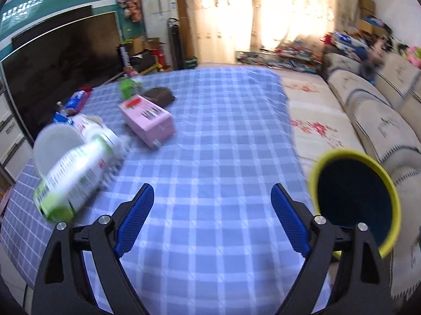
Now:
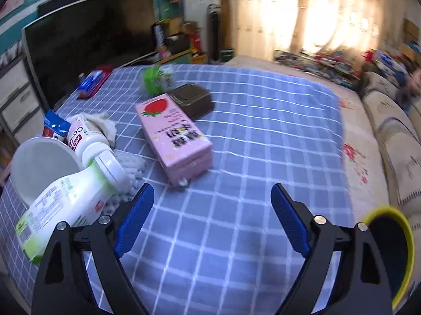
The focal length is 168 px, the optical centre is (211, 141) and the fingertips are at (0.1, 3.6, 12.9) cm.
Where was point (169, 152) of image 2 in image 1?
[145, 123]
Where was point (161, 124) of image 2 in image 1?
[138, 111]
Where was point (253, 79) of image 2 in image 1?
[203, 75]
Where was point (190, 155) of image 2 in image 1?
[159, 123]
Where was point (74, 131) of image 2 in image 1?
[77, 124]
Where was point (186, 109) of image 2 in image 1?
[154, 102]
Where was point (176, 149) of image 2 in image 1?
[150, 121]
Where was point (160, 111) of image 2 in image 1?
[136, 104]
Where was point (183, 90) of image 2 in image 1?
[151, 91]
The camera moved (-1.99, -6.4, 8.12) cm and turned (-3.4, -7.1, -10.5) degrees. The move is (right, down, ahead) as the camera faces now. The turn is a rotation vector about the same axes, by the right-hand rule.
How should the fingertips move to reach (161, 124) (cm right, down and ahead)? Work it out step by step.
Same point in image 1: (138, 111)
Lens distortion: too large to triangulate
Depth by eye: about 17.8 cm
Right of the camera: about -5.5 cm
Down from the camera: about -2.0 cm
From the fingertips = (right, down, depth) - fingertips = (-5.5, -2.0, 17.8) - (0.1, 3.6, 12.9) = (-5.6, -5.6, 4.9) cm
If I closed now, would that point be between the fingertips? no
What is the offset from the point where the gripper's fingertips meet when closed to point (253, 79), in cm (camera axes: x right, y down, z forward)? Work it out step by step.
Same point in image 1: (203, 75)
Lens distortion: too large to triangulate
Depth by eye: about 30.4 cm
Right of the camera: about 8.0 cm
Down from the camera: about -12.2 cm
From the fingertips = (right, down, depth) - fingertips = (8.0, -12.2, 30.4) - (0.1, 3.6, 12.9) = (7.9, -15.8, 17.5) cm
If I closed now, would that point be between the fingertips? no
